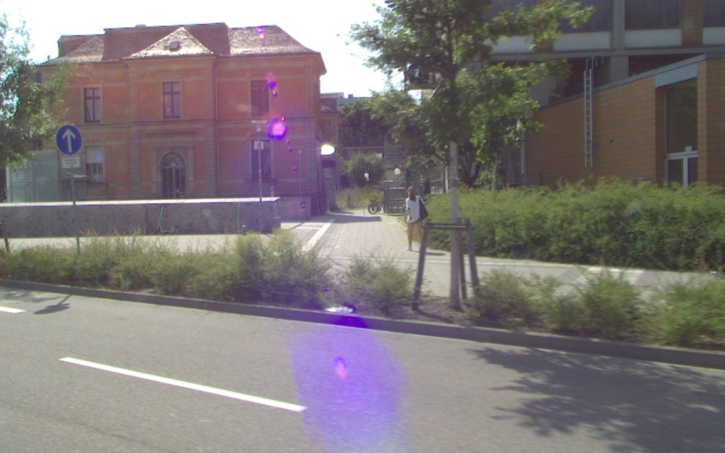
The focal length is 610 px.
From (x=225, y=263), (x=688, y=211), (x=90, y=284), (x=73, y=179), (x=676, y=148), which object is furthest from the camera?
(x=73, y=179)

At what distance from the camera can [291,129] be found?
138 feet

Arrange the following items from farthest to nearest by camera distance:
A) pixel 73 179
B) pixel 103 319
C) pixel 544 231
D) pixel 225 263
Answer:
pixel 73 179, pixel 544 231, pixel 225 263, pixel 103 319

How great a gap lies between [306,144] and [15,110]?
28.8 m

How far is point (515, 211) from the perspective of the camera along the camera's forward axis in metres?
14.7

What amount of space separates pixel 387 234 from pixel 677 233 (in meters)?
12.0

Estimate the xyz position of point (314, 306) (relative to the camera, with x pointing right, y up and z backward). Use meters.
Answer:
(-0.70, -1.08, -8.56)

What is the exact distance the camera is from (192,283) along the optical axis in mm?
10034

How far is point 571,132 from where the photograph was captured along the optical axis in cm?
2692

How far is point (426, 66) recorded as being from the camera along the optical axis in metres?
7.91

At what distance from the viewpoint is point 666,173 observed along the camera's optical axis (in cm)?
2092

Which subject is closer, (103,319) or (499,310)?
(499,310)

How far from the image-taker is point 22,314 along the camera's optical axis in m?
8.51

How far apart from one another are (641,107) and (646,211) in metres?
10.6

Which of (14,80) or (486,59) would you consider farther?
(14,80)

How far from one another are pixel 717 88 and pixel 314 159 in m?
27.3

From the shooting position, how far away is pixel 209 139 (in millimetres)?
41266

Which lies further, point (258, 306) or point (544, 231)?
point (544, 231)

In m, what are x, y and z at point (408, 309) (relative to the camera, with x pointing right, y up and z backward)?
(0.60, -1.09, -8.44)

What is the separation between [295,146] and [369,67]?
3439 cm

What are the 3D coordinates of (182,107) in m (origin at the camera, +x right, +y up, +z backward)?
(-12.64, 7.98, -41.28)

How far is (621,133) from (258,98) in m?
30.6

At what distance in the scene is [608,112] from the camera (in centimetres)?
2389
